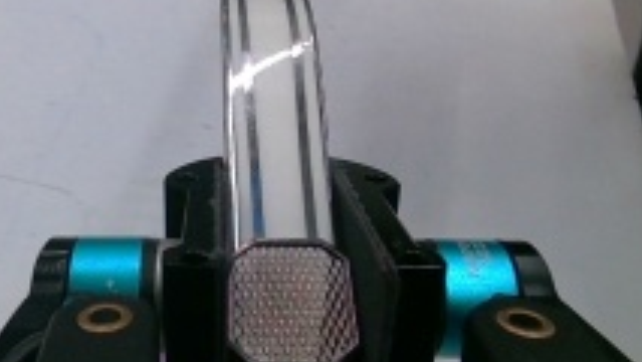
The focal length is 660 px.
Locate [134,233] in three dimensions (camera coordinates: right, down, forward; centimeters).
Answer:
(-8.8, 2.5, 29.9)

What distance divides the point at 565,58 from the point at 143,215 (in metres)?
0.261

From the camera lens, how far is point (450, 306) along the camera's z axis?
0.256ft

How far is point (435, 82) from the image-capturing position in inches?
15.13

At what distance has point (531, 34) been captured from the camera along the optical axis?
420mm

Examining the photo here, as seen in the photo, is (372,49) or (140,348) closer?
(140,348)

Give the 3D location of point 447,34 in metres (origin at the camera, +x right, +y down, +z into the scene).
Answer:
(0.074, -0.088, 0.413)

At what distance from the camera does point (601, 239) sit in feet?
1.066

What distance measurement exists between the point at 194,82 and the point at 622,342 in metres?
0.240

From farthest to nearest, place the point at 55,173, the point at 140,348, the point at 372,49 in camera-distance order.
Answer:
the point at 372,49
the point at 55,173
the point at 140,348

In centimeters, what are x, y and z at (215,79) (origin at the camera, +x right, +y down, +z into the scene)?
(-6.1, -5.7, 36.8)

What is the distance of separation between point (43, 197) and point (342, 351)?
10.26 inches

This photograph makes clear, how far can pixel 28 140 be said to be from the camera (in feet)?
1.068

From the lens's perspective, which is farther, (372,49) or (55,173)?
(372,49)

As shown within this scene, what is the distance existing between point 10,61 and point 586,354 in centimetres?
36.9

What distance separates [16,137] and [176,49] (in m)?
0.108

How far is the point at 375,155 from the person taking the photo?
1.127ft

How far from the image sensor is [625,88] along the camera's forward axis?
1.295 ft

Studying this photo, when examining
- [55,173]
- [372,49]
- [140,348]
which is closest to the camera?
[140,348]

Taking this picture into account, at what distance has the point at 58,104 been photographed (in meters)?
0.343

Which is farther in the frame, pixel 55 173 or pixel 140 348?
pixel 55 173

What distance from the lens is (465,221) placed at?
32.3 centimetres

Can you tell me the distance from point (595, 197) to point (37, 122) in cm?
28.5
